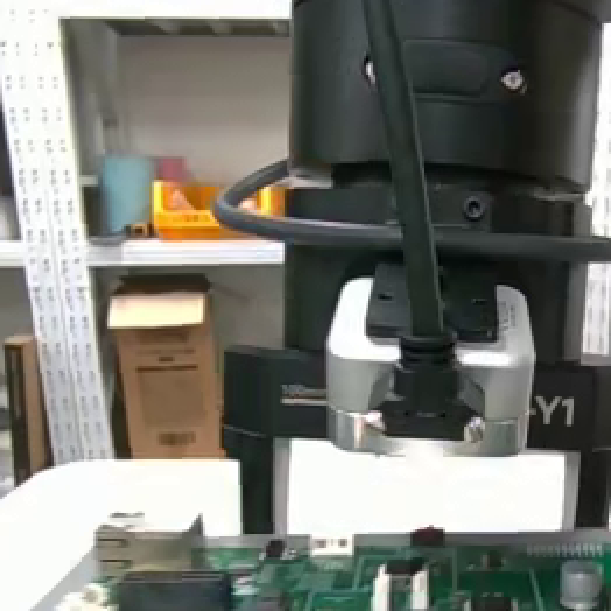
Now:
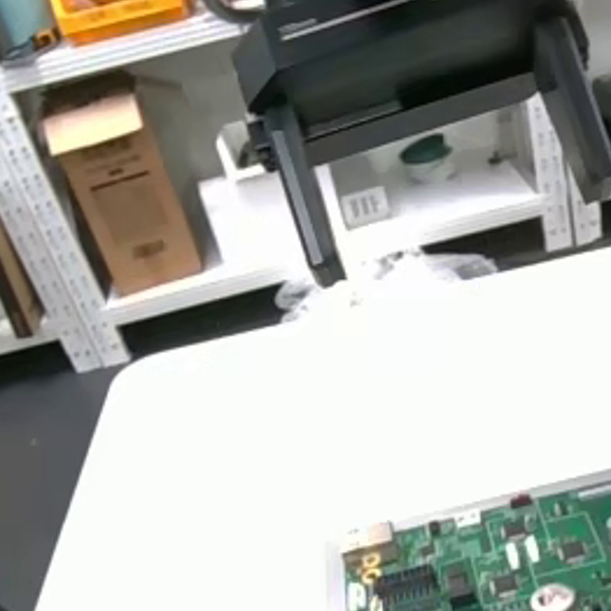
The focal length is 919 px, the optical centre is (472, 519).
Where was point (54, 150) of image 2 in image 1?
[112, 323]
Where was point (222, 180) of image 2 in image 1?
hidden
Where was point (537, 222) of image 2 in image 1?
hidden
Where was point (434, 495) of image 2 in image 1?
out of view
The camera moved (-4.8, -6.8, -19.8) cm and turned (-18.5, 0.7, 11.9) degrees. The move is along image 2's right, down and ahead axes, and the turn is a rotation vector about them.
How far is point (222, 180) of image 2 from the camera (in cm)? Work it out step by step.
Match in image 1: hidden, so can't triangulate
Depth by eye ≈ 233.2 cm
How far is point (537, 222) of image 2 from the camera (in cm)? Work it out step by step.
Match in image 1: hidden, so can't triangulate
Depth by eye ≈ 261.5 cm
